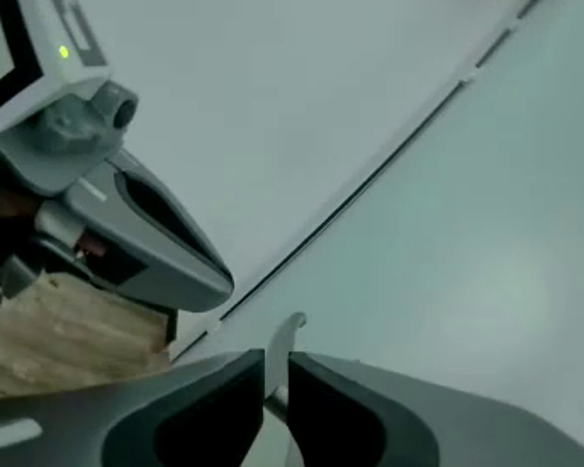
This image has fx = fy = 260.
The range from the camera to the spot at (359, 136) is 31.9 inches.
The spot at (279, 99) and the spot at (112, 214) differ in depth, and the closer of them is the spot at (112, 214).
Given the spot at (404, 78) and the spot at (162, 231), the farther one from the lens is the spot at (404, 78).
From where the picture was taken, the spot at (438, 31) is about 26.3 inches away.
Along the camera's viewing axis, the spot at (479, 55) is 25.7 inches out.
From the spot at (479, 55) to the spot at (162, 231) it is 42.0 inches.
